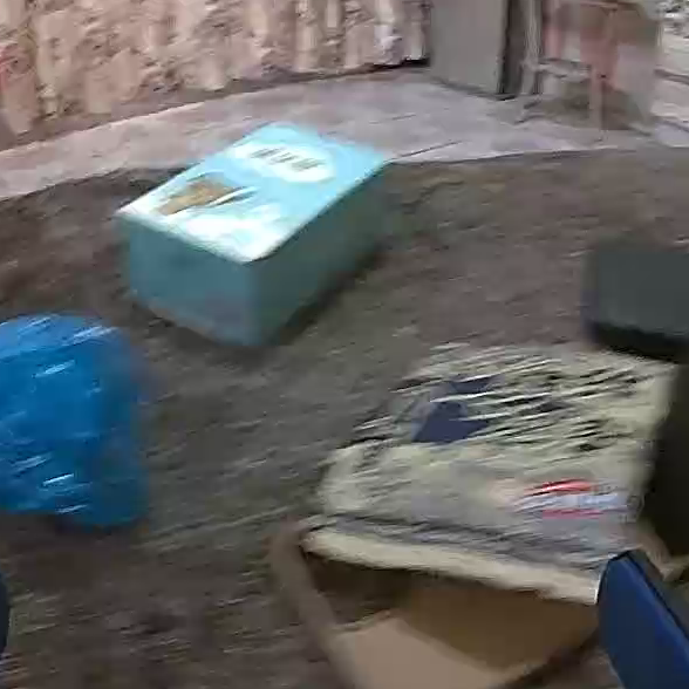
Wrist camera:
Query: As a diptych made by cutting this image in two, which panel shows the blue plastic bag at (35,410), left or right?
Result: left
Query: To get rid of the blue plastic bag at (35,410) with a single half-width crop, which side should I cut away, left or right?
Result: left
